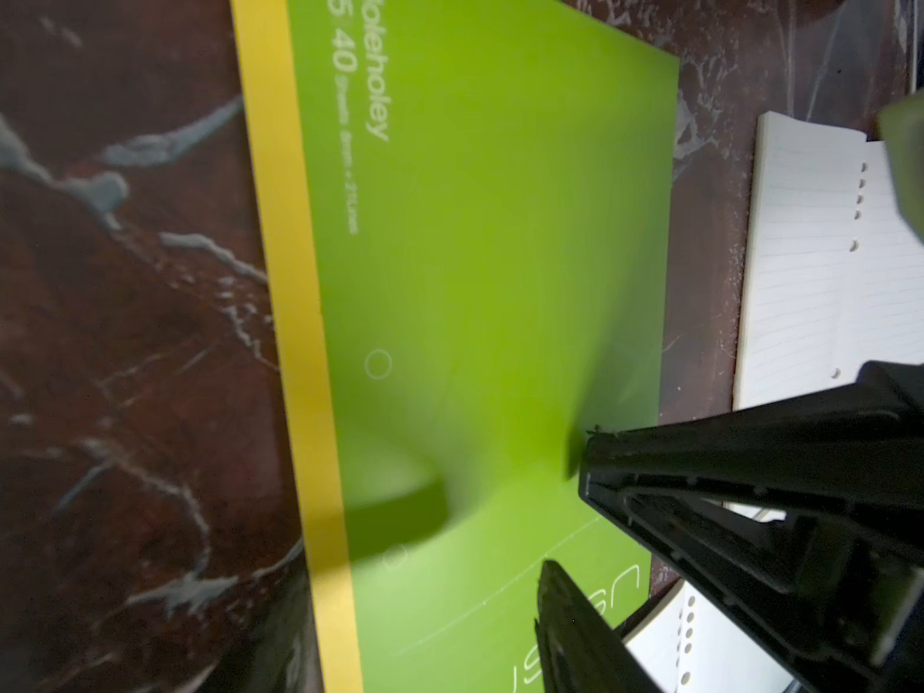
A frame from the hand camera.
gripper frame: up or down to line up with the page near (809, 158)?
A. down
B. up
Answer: B
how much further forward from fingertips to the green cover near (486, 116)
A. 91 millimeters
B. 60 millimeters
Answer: B
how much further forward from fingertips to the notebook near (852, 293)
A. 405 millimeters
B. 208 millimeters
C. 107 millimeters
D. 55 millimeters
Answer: B
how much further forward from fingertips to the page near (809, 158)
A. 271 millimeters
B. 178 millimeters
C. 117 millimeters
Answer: B
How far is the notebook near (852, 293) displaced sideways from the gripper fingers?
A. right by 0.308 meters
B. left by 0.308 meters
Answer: A
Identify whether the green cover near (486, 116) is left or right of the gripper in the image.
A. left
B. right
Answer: B
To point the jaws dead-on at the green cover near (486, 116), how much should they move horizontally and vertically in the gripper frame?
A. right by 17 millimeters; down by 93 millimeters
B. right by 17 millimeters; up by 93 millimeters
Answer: B
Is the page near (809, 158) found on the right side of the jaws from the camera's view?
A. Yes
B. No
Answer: A
